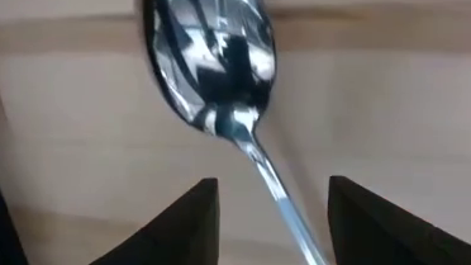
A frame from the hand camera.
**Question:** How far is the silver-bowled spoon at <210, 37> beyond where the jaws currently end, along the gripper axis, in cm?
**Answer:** Approx. 1.3 cm.

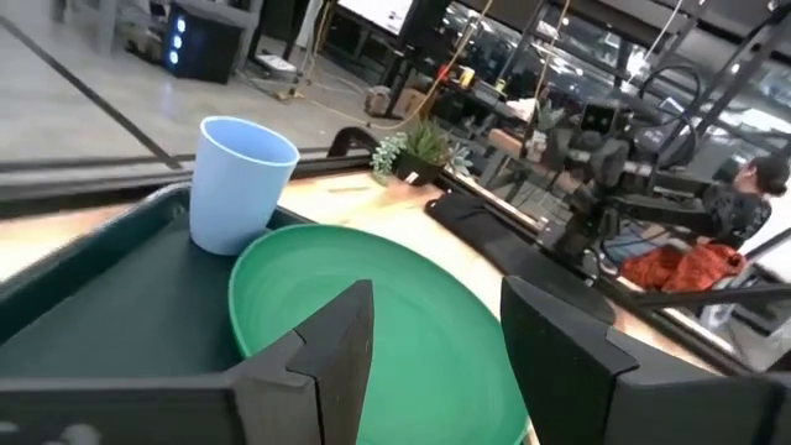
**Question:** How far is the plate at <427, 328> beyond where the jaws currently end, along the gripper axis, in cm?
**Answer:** Approx. 23.0 cm.

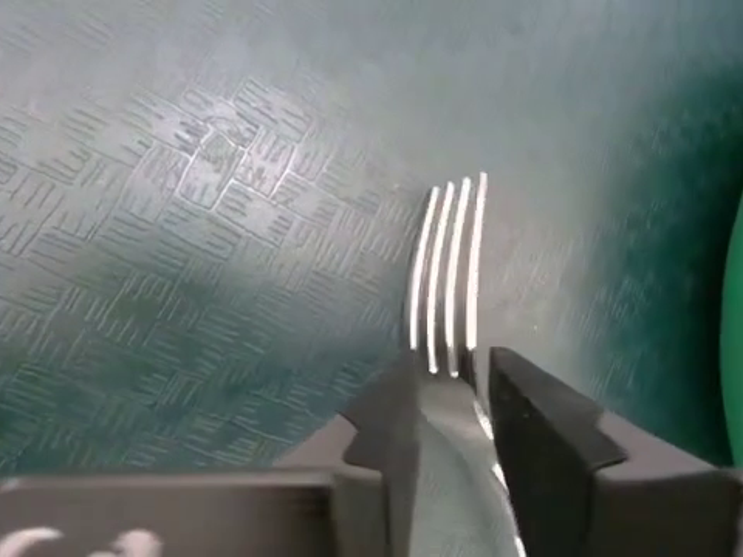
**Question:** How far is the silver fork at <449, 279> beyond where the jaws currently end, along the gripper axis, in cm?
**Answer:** Approx. 2.3 cm.

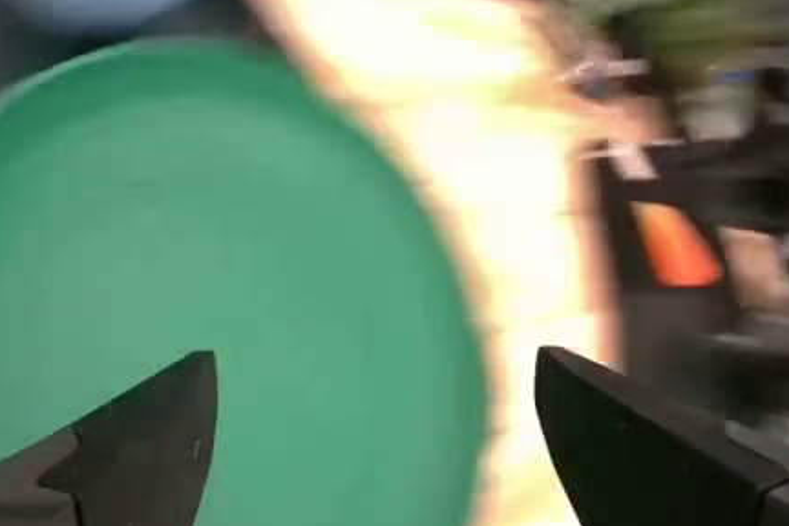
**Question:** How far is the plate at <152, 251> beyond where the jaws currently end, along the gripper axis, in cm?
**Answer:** Approx. 12.1 cm.

